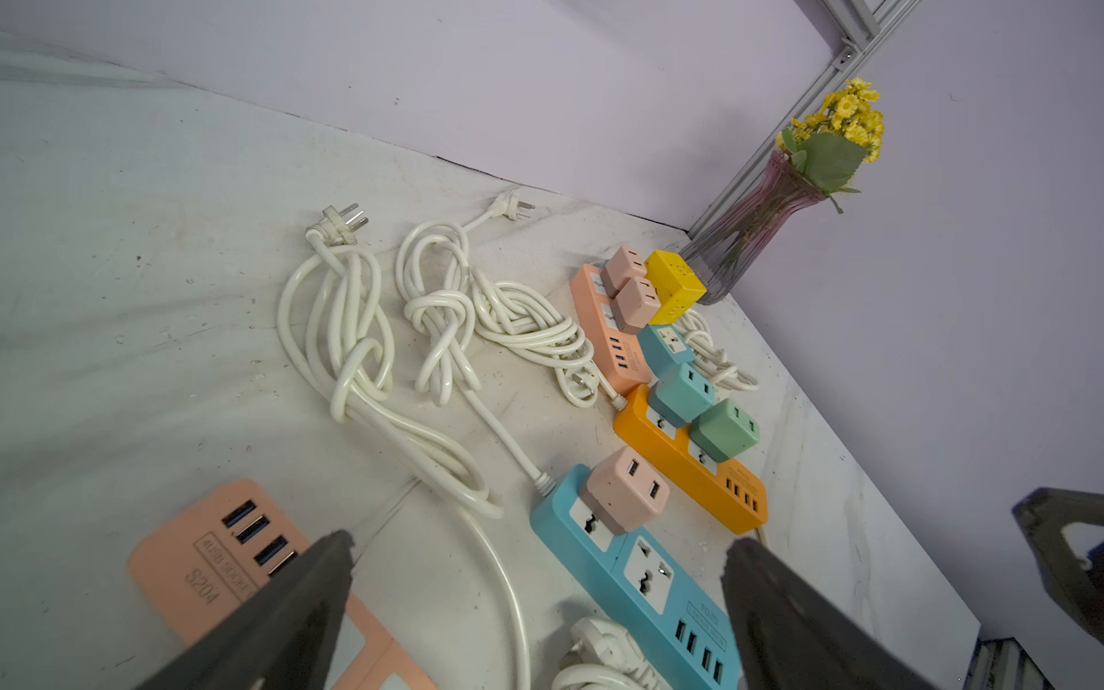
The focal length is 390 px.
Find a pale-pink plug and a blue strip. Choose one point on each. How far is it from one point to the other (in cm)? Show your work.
Pale-pink plug: at (624, 490), depth: about 25.7 cm
Blue strip: at (632, 572), depth: about 26.2 cm
Difference across the image: about 5.4 cm
Depth difference = 26.2 - 25.7 = 0.5 cm
Distance = sqrt(difference across the image^2 + depth difference^2) = sqrt(5.4^2 + 0.5^2) = 5.4 cm
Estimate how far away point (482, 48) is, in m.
0.430
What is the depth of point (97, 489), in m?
0.181
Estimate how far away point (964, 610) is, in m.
0.494
